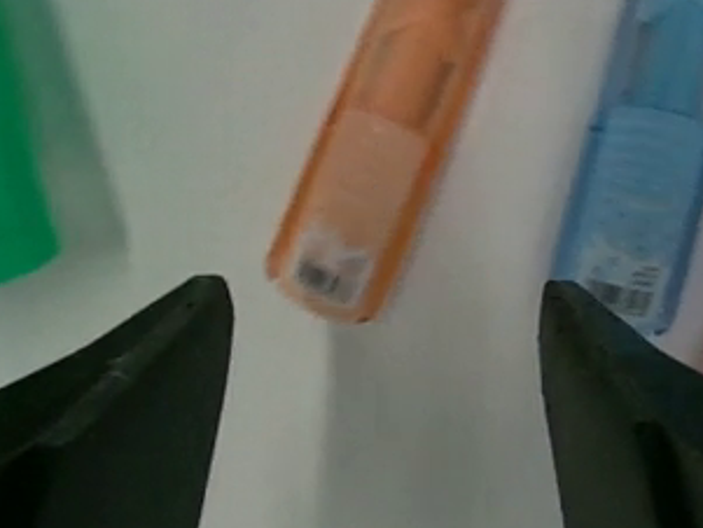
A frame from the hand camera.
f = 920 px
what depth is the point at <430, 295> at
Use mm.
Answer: 203 mm
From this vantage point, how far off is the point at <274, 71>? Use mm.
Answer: 190 mm
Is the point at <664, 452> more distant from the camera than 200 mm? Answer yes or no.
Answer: no
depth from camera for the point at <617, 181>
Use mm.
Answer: 168 mm
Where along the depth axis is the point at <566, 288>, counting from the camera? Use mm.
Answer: 137 mm
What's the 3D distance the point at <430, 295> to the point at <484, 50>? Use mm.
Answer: 57 mm
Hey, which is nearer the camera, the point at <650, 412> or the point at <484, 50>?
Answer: the point at <650, 412>
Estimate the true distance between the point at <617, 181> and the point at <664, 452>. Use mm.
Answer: 97 mm
